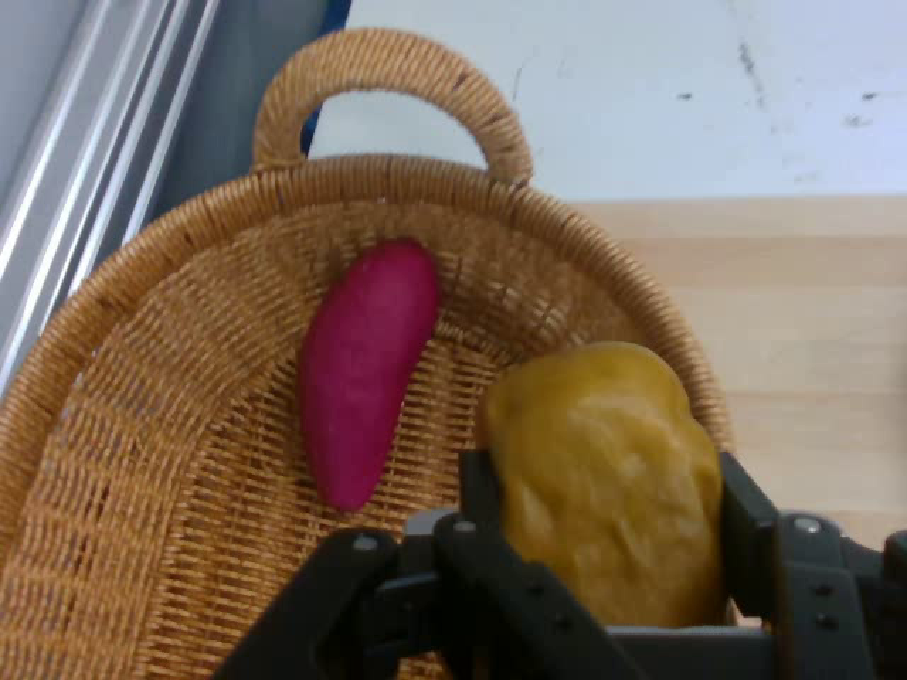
<question>distance from camera to the lumpy yellow vegetable?</question>
<answer>About 6.2 inches.</answer>
<question>Could you tell me the width of the purple sweet potato?</question>
<answer>About 1.7 inches.</answer>
<question>What would the purple sweet potato measure tip to tip?</question>
<answer>About 4.0 inches.</answer>
